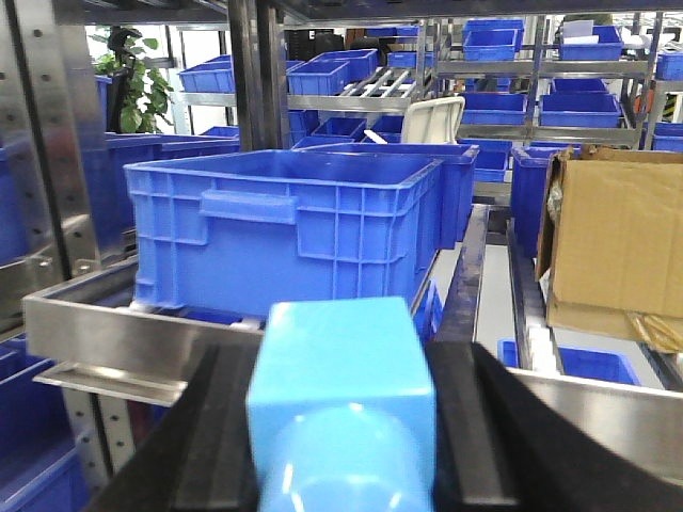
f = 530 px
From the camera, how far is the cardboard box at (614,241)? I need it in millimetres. Depth: 561 millimetres.
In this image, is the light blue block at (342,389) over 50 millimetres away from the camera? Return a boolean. true
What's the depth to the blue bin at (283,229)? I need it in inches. Roughly 21.4 inches.
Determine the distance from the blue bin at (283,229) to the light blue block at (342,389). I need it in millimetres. Best guess: 461 millimetres.
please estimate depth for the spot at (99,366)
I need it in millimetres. The camera is 585 millimetres from the spot at (99,366).
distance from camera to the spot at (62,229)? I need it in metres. The spot at (62,229) sits about 0.687 metres away.
